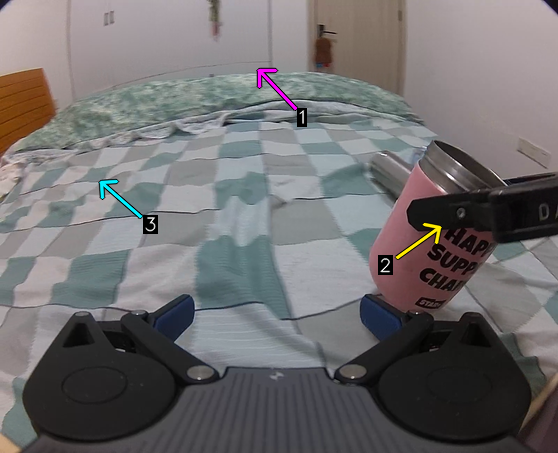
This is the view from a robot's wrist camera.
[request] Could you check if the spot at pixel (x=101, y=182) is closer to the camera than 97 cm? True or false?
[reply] true
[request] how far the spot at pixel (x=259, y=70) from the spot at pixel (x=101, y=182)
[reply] 166.6 cm
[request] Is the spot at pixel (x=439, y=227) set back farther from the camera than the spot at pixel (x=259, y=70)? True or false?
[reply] false
